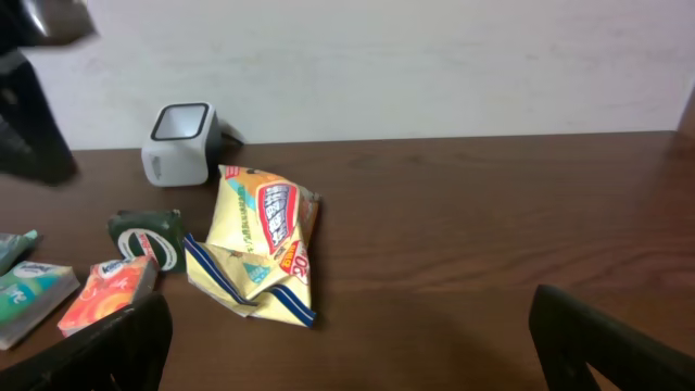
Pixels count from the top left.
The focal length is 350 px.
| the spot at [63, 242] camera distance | 40 cm |
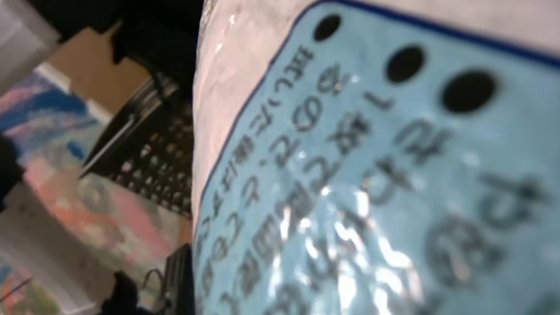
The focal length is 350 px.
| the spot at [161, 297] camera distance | 65 cm |
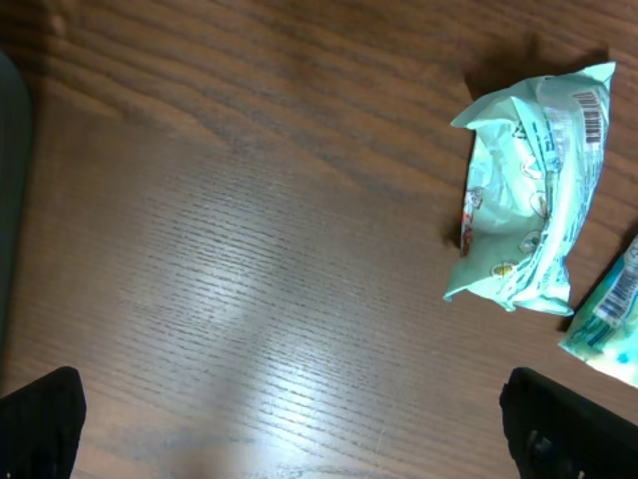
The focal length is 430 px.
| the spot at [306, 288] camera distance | 25 cm |
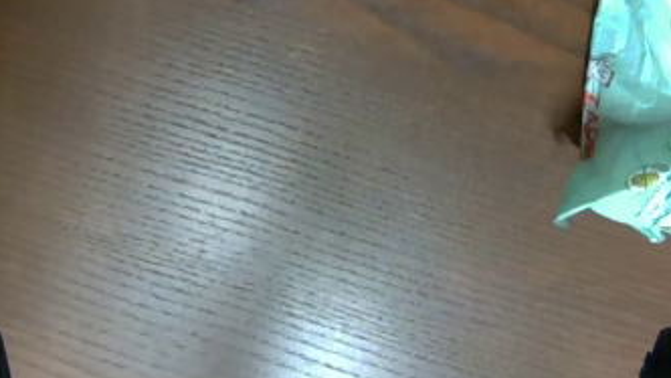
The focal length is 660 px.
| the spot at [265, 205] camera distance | 26 cm |
